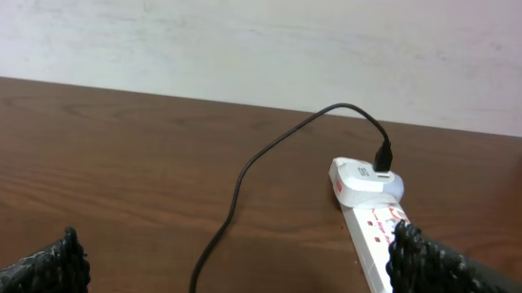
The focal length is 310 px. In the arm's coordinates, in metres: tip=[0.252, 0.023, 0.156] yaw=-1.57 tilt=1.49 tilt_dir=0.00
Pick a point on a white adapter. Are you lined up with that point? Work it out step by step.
White adapter: at (368, 190)
Where the gripper would land if lowered straight down: below the image
Gap right in the image ≈ 0.153 m
Gap up in the image ≈ 0.200 m
Image right, in the arm's axes = (cos(yaw), sin(yaw)) = (cos(-1.57), sin(-1.57)) = (0.001, -1.000)
Image up, in the arm's axes = (-sin(yaw), cos(yaw)) = (1.000, 0.001)
Move = gap right · image right + gap up · image up = 0.153 · (0.001, -1.000) + 0.200 · (1.000, 0.001) = (0.200, -0.153) m
Target = tip + move = (0.252, 0.023) + (0.200, -0.153) = (0.452, -0.130) m
Length of the move = √(0.200² + (-0.153)²) = 0.252 m
Lined up (within 0.02 m)? 0.252 ≥ 0.02, so no
